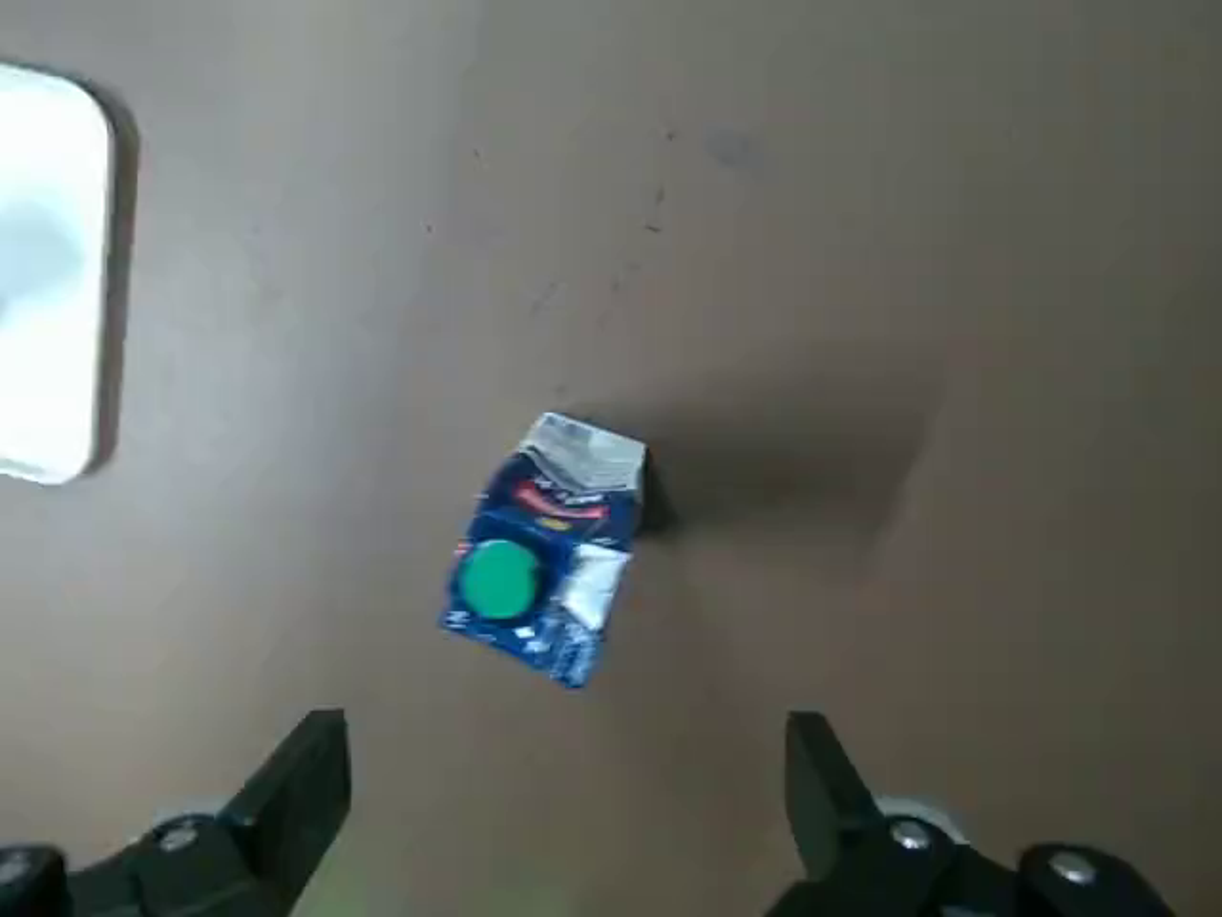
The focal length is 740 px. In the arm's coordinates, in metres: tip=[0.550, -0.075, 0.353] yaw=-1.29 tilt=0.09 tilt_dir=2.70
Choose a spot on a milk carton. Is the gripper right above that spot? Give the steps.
Milk carton: pixel (545, 570)
Spot straight below the gripper: (626, 480)
Error right in the picture ≈ -0.031 m
Error up in the picture ≈ -0.022 m
Picture right, in the arm's axes = (cos(yaw), sin(yaw)) = (cos(-1.29), sin(-1.29)) = (0.277, -0.961)
Picture up, in the arm's axes = (-sin(yaw), cos(yaw)) = (0.961, 0.277)
Move = error right * picture right + error up * picture up = -0.031 * (0.277, -0.961) + (-0.022) * (0.961, 0.277) = (-0.030, 0.024) m
Goal = tip + move = (0.550, -0.075) + (-0.030, 0.024) = (0.520, -0.051) m
Distance to move = sqrt((-0.030)^2 + 0.024^2) = 0.038 m
Lined up (within 0.02 m)? 0.038 >= 0.02, so no
